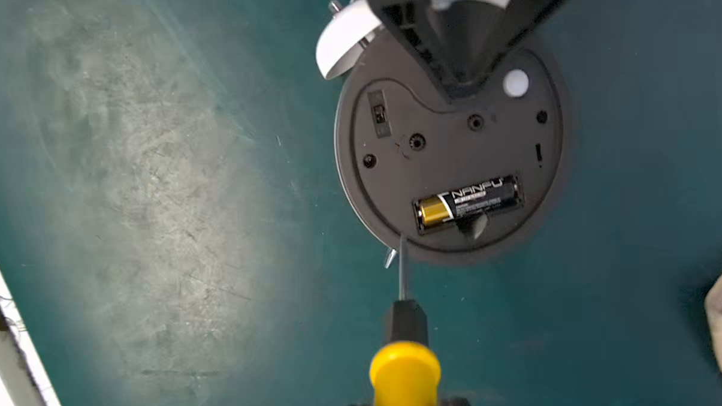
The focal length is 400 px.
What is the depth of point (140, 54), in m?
0.22
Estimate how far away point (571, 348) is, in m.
0.28
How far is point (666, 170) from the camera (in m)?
0.27
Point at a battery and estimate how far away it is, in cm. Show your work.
Pixel: (495, 194)
Edges: (415, 216), (519, 188)
Span in the image = √((519 − 415)² + (216 − 188)²) = 108 px
True span ≈ 5.4 cm
Distance = focal length × true span / span in the image = 400 × 5.4 / 108 = 20.0 cm
